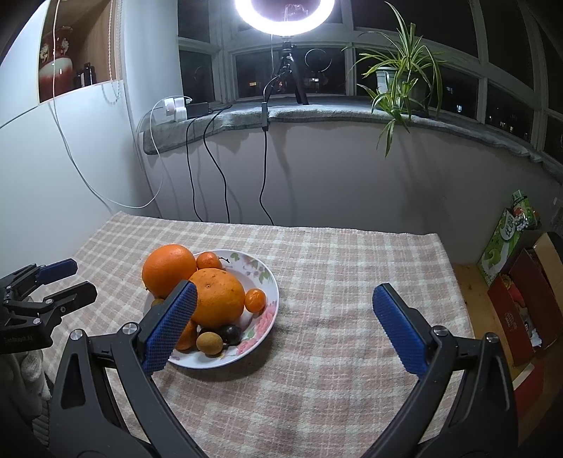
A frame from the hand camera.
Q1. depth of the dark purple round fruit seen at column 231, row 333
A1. 198mm.

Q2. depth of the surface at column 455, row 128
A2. 357mm.

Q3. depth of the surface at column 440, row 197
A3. 468mm.

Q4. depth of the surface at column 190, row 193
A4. 633mm.

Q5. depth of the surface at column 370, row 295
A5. 261mm.

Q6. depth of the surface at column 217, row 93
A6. 1071mm.

